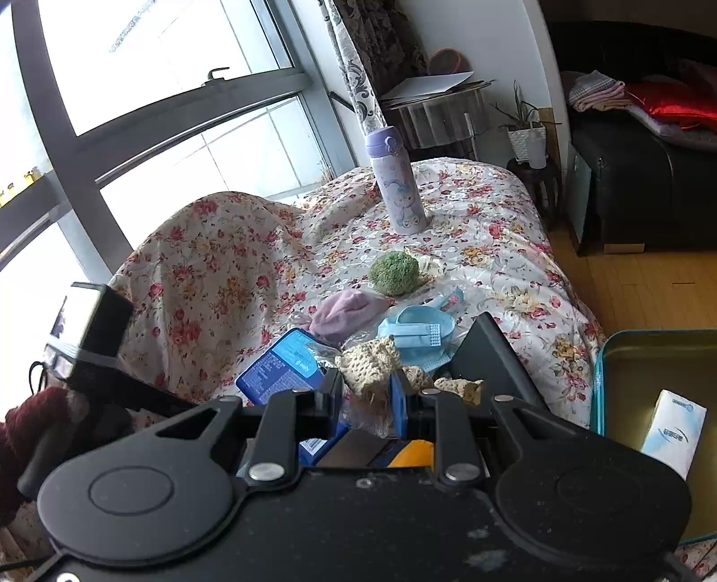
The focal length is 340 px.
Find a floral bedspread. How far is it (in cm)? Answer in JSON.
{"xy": [215, 269], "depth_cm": 49.9}
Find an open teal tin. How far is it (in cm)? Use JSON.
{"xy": [650, 358], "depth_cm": 23.8}
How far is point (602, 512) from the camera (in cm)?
3.7
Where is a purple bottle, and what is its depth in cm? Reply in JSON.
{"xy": [399, 184], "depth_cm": 51.9}
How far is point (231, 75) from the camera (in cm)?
86.1
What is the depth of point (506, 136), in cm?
103.9
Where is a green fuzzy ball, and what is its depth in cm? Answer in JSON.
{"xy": [395, 273], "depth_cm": 41.3}
